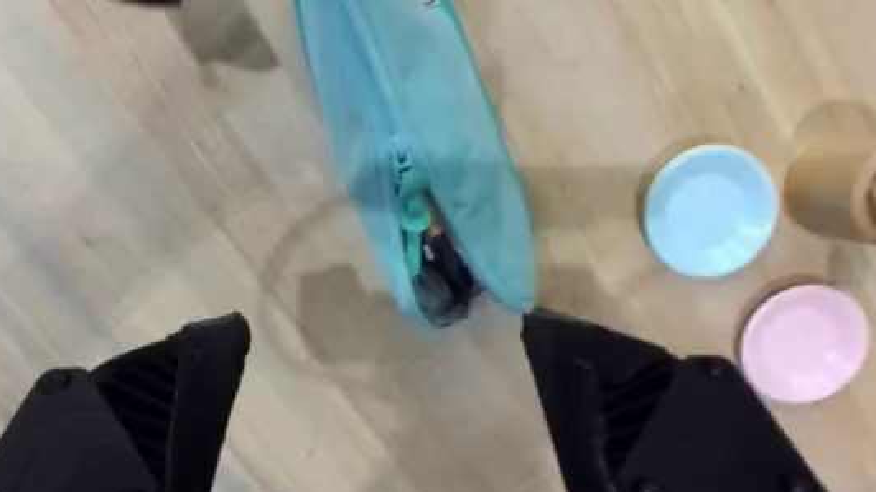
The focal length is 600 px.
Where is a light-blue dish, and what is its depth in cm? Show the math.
Position in the image: (710, 209)
Endpoints: (641, 210), (778, 210)
Size in the image = 778 − 641 = 137 px
Actual size ≈ 8.2 cm
Distance = focal length × actual size / size in the image = 600 × 8.2 / 137 = 35.9 cm
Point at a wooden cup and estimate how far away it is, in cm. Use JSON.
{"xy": [837, 188], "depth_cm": 33.2}
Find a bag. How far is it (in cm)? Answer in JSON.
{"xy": [415, 157], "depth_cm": 28.4}
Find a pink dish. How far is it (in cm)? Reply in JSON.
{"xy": [802, 343], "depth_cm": 38.7}
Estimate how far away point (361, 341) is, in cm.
39.8
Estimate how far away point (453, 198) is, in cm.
29.2
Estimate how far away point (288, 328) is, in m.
0.397
